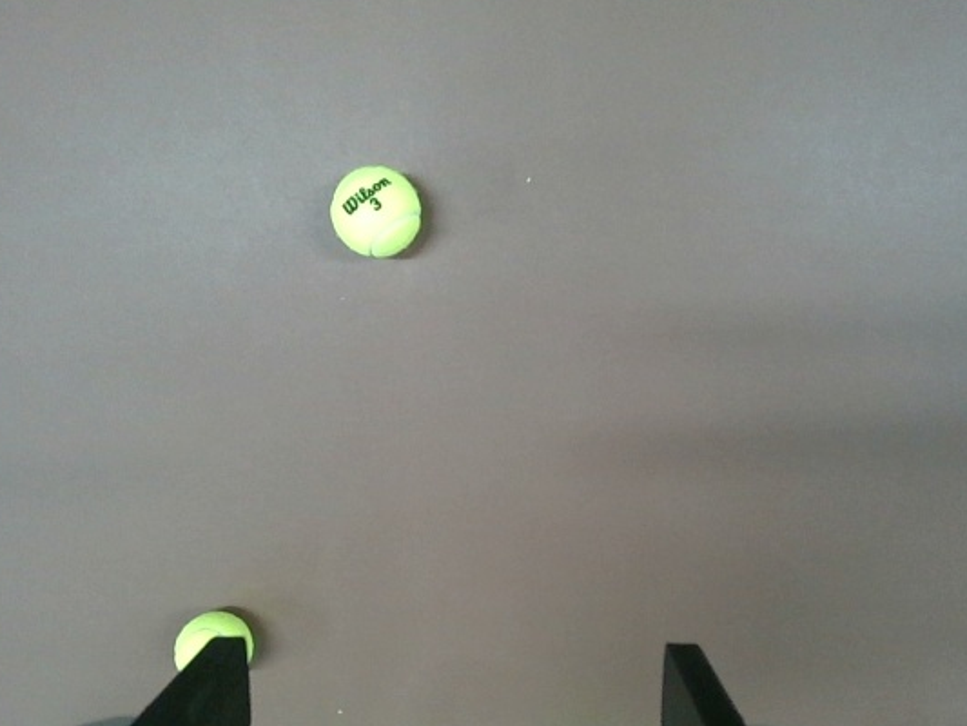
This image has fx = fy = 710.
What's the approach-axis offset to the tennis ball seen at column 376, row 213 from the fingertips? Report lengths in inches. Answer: 14.7 in
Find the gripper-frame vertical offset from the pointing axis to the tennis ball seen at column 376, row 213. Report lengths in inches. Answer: Up: 7.1 in
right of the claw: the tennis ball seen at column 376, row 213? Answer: No
